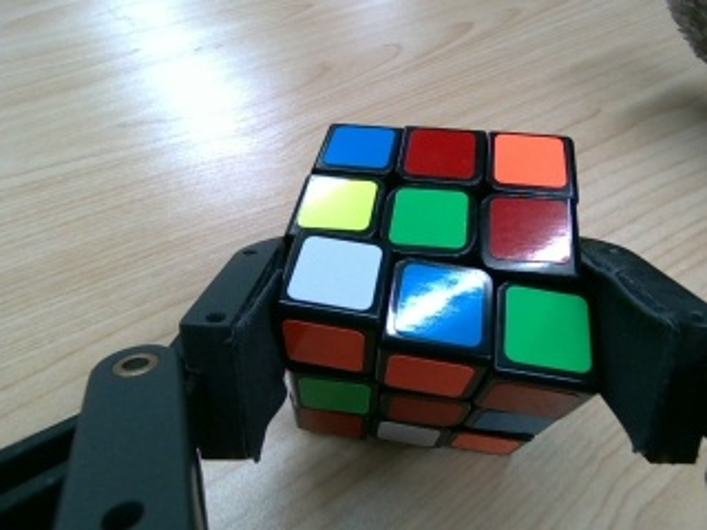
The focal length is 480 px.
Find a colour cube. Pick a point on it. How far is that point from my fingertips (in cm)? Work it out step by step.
Where the fingertips would meet: pixel (420, 296), depth ≈ 11.4 cm
Colour cube: pixel (434, 312), depth ≈ 7.8 cm
Forward = object depth − fingertip depth = 7.8 − 11.4 = -3.6 cm
Right of the fingertips ≈ -0.1 cm
Down from the fingertips ≈ 0.0 cm
Straight-line distance = √(forward² + right² + down²) = √((-3.6)² + (-0.1)² + 0.0²) = 3.6 cm
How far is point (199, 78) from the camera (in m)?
0.222
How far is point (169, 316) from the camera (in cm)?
14.4
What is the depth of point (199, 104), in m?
0.209
